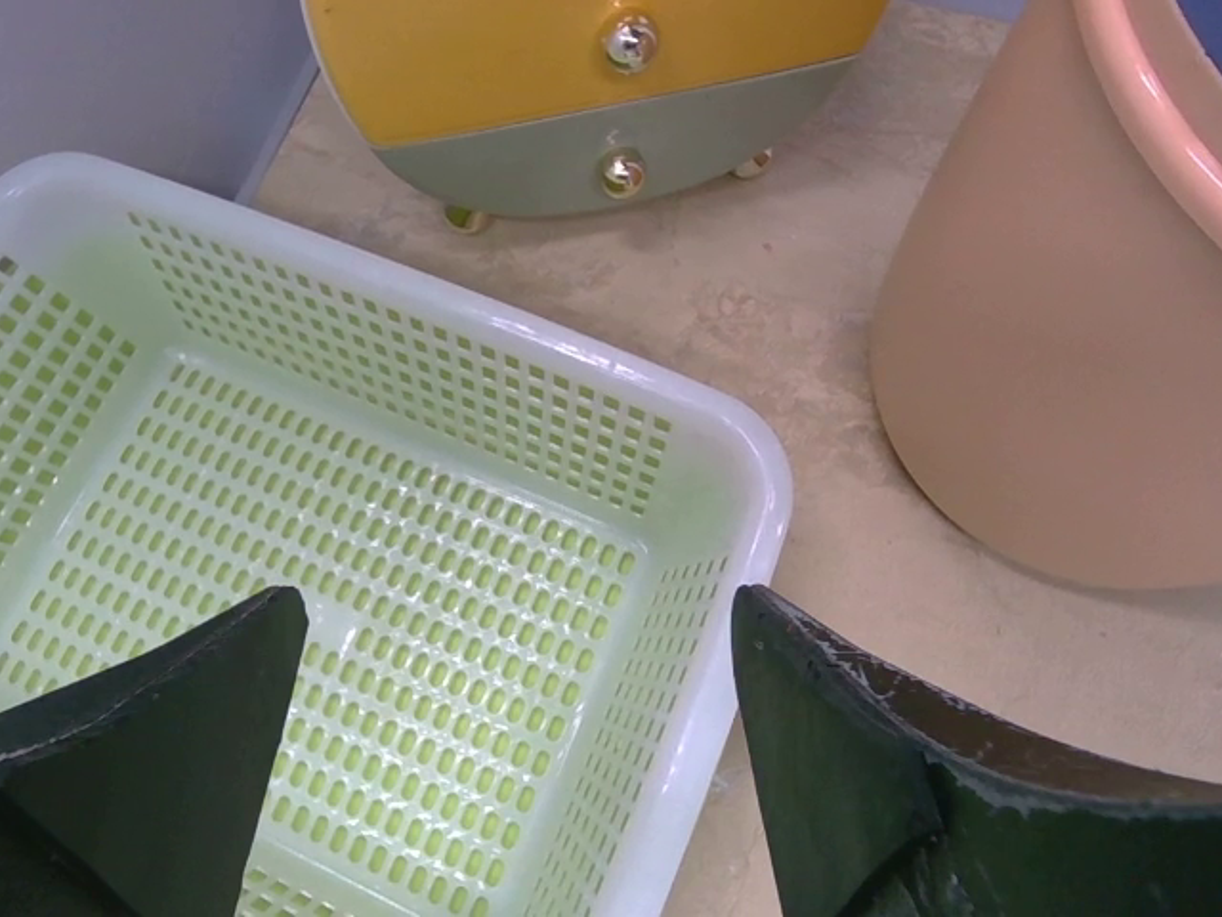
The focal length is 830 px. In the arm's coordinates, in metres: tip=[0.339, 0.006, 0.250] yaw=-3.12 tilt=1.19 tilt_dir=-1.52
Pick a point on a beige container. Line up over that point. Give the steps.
Beige container: at (1114, 335)
Where the gripper would land: (567, 697)
Gap right in the picture: about 0.154 m
Gap up in the picture: about 0.082 m
Picture right, in the arm's axes = (cos(yaw), sin(yaw)) = (cos(-3.12), sin(-3.12)) = (-1.000, -0.022)
Picture up, in the arm's axes = (-sin(yaw), cos(yaw)) = (0.022, -1.000)
Move = gap right * picture right + gap up * picture up = 0.154 * (-1.000, -0.022) + 0.082 * (0.022, -1.000) = (-0.152, -0.085) m
Target = tip + move = (0.339, 0.006) + (-0.152, -0.085) = (0.187, -0.079) m
Distance to move = sqrt((-0.152)^2 + (-0.085)^2) = 0.174 m
Lined up to begin with (within 0.02 m)? 0.174 >= 0.02, so no
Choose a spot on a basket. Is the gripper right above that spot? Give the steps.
Basket: at (165, 409)
Where the gripper would land: (567, 697)
Gap right in the picture: about -0.203 m
Gap up in the picture: about 0.137 m
Picture right, in the arm's axes = (cos(yaw), sin(yaw)) = (cos(-3.12), sin(-3.12)) = (-1.000, -0.022)
Picture up, in the arm's axes = (-sin(yaw), cos(yaw)) = (0.022, -1.000)
Move = gap right * picture right + gap up * picture up = -0.203 * (-1.000, -0.022) + 0.137 * (0.022, -1.000) = (0.206, -0.133) m
Target = tip + move = (0.339, 0.006) + (0.206, -0.133) = (0.545, -0.127) m
Distance to move = sqrt(0.206^2 + (-0.133)^2) = 0.245 m
Lined up (within 0.02 m)? 0.245 >= 0.02, so no
